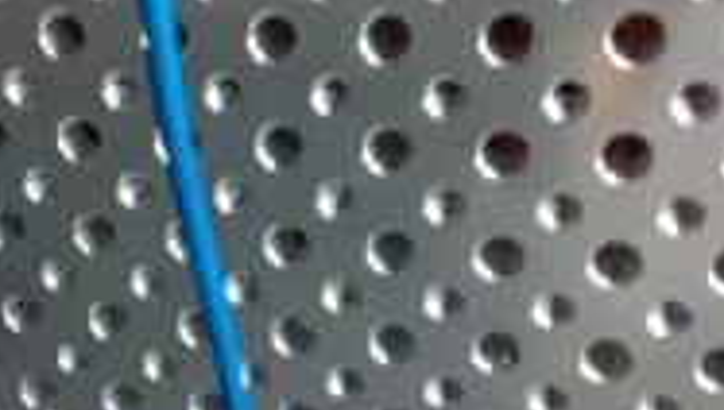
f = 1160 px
> Say the depth of the point at column 249, row 1. Report lengths in centimetres. Reply in plain English.
The photo places the point at column 249, row 1 at a depth of 20.5 centimetres.
> Is it more than 40 centimetres from the camera to the point at column 687, row 172? (Y/N)
N.
> Please tell me the depth of the point at column 536, row 67 as seen from the camera. Report lengths in centimetres. Reply in plain English.
Relative to the camera, the point at column 536, row 67 sits at a depth of 20.1 centimetres.
> Give an estimate of the distance between the point at column 67, row 280 and the point at column 687, row 172. Report lengths in centimetres. Reply in plain English.
The point at column 67, row 280 and the point at column 687, row 172 sit about 12.4 centimetres from each other.
> what's the real distance the point at column 536, row 67 to the point at column 520, row 21
Report lengths in centimetres. Reply in plain English.
Straight-line distance, the point at column 536, row 67 to the point at column 520, row 21: 0.8 centimetres.
> How far away does the point at column 489, row 129 sit from the point where this was shot (centimetres)? Reply in plain English.
The distance from the camera to the point at column 489, row 129 comes out to 20.7 centimetres.
